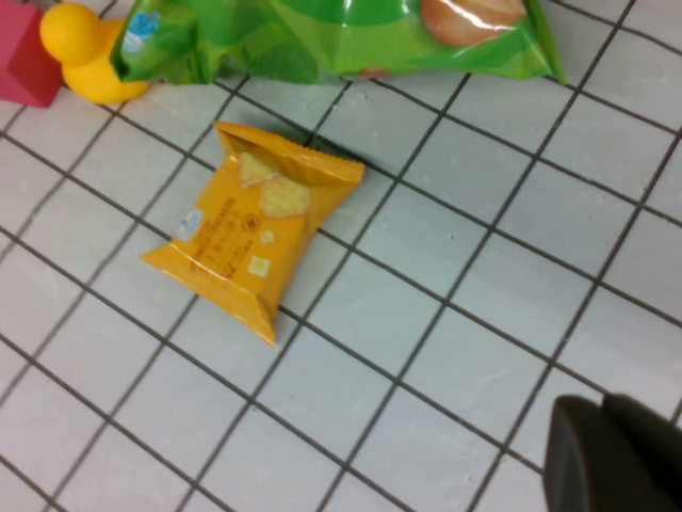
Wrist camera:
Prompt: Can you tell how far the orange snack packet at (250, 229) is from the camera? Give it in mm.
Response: ~264 millimeters.

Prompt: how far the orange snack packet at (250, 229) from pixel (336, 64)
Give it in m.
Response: ~0.077 meters.

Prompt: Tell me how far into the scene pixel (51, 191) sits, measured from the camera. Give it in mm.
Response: ~314 millimeters.

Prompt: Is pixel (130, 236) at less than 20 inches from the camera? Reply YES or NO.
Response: YES.

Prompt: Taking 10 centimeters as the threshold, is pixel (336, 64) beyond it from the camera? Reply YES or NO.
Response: YES.

